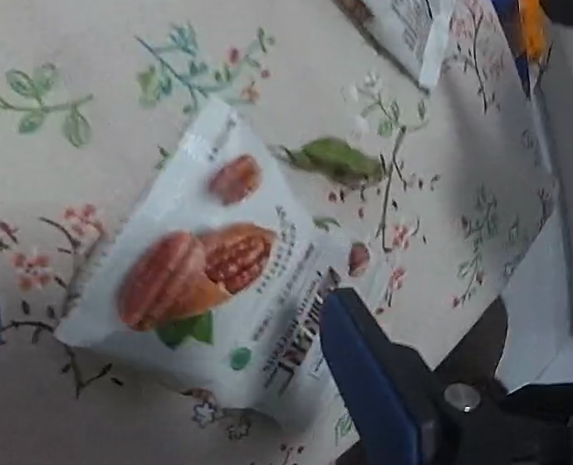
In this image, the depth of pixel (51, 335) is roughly 5 inches.
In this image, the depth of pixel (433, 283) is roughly 8 inches.
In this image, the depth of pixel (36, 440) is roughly 5 inches.
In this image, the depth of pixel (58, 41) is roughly 5 inches.
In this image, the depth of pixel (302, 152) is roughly 7 inches.
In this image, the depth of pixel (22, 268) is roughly 5 inches.
